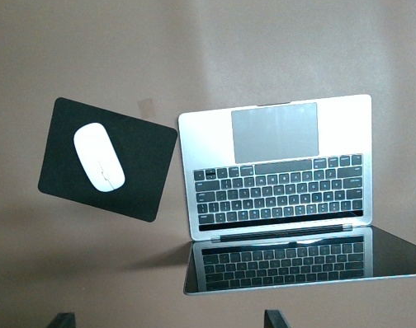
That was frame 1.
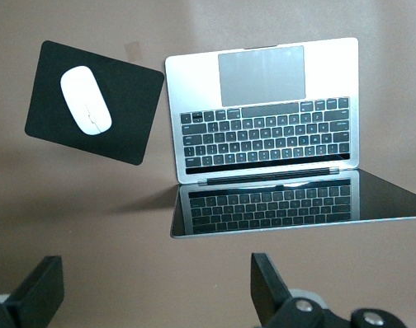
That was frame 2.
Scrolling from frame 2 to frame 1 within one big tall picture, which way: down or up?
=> Up
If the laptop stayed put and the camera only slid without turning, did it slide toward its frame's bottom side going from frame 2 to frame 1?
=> No
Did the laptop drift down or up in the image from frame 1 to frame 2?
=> Up
